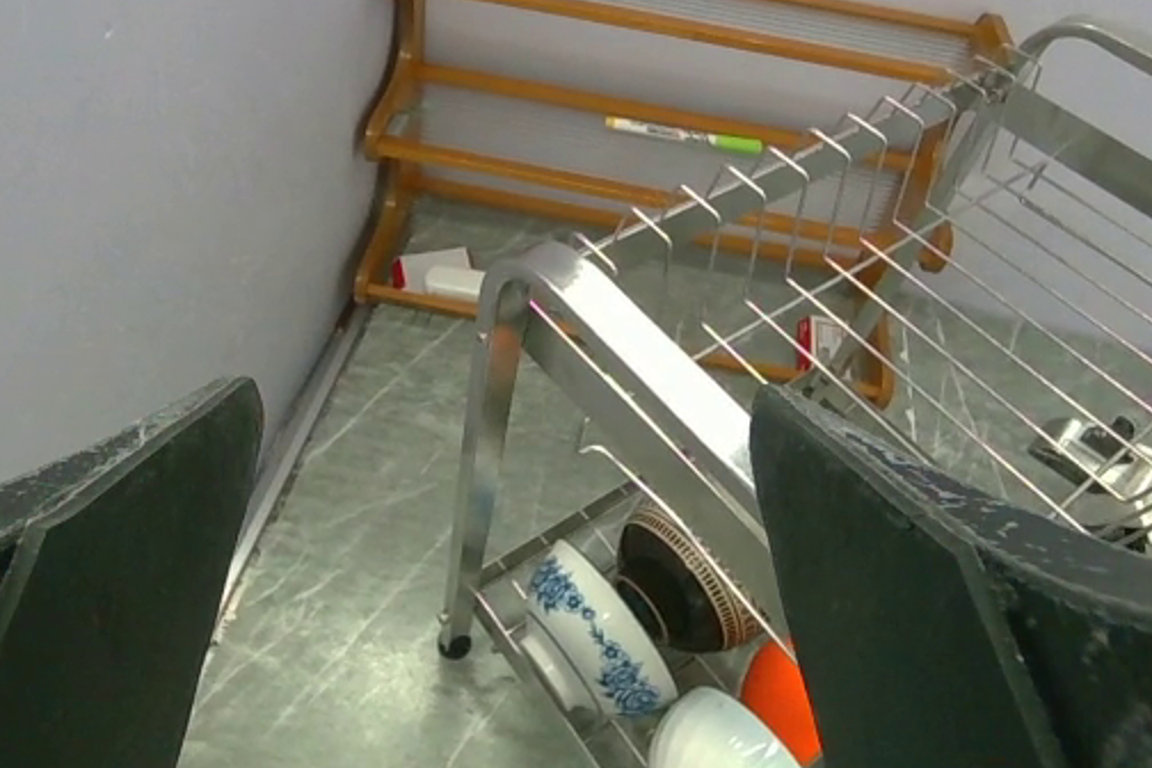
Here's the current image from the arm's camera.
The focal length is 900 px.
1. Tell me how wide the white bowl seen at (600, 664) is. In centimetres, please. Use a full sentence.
The width across the white bowl seen at (600, 664) works out to 9.6 cm.
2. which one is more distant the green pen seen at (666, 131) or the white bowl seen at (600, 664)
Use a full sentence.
Checking the green pen seen at (666, 131) against the white bowl seen at (600, 664), the farther from the camera turns out to be the green pen.
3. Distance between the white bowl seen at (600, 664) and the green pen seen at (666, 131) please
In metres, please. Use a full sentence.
The real-world distance between the white bowl seen at (600, 664) and the green pen seen at (666, 131) is approximately 0.491 m.
